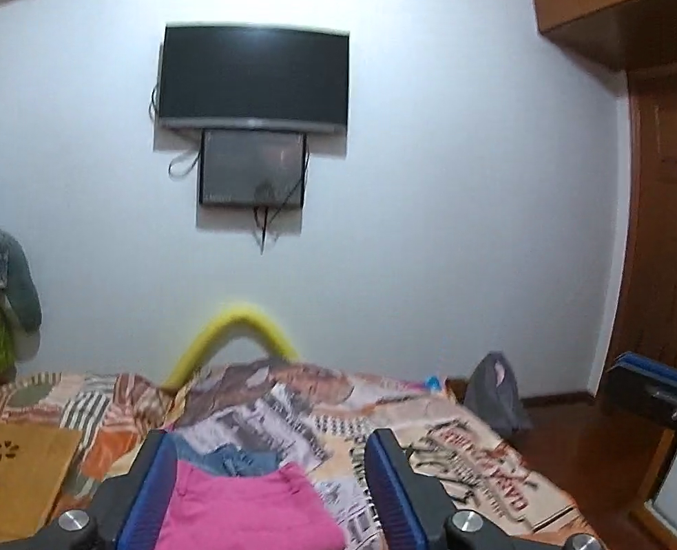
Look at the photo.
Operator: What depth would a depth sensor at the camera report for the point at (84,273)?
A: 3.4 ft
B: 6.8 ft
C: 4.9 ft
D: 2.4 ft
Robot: C
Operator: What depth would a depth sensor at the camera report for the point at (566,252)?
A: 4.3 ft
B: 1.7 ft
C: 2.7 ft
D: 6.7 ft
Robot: D
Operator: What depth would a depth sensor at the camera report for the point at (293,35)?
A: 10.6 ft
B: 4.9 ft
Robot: B
